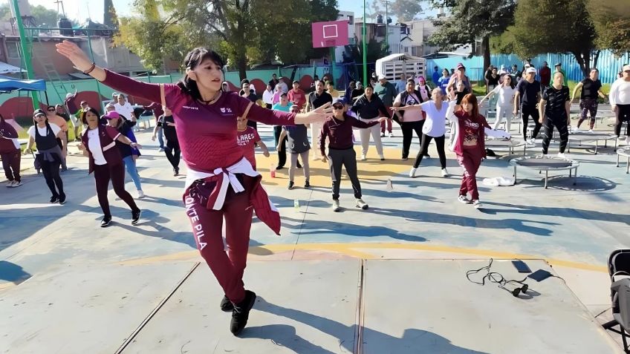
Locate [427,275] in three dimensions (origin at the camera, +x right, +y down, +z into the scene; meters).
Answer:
(1.03, 0.90, 4.45)

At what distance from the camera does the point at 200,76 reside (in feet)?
11.5

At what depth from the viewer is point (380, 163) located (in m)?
11.0

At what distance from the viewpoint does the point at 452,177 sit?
941cm

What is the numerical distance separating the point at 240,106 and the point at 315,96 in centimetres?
758

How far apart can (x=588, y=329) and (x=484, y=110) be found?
13.9 meters

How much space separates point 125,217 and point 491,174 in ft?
22.2

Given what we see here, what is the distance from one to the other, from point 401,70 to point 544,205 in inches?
881

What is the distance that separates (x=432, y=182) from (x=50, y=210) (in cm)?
702

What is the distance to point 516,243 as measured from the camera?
588cm

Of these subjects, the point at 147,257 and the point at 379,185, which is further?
the point at 379,185

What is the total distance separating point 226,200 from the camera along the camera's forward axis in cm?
356

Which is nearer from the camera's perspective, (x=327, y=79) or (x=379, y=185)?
(x=379, y=185)

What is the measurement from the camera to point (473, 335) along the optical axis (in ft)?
11.3

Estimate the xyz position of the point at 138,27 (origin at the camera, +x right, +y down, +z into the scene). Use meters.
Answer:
(-11.81, -9.99, 32.50)

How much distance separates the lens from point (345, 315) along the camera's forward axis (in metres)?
3.84

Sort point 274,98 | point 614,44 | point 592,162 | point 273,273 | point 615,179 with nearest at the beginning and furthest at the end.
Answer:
point 273,273 → point 615,179 → point 592,162 → point 274,98 → point 614,44

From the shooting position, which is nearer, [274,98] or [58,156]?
[58,156]

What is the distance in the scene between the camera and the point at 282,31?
34844mm

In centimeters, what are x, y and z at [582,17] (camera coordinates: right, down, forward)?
(1225, -733, 2228)

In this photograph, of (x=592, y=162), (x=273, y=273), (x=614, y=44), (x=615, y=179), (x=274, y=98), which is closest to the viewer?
(x=273, y=273)

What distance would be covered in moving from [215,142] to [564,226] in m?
5.03

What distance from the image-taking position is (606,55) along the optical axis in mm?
25766
